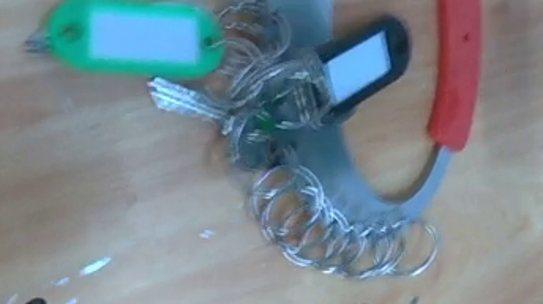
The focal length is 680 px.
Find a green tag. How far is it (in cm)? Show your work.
Pixel: (117, 35)
Edges: (47, 31), (222, 44)
Size in pixels = √((222 - 47)² + (44 - 31)²) = 175 px
True size ≈ 4.8 cm
Depth = focal length · true size / size in pixels = 680 · 4.8 / 175 = 18.7 cm
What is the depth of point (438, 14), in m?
0.24
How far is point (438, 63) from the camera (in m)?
0.24
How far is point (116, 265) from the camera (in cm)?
21.2
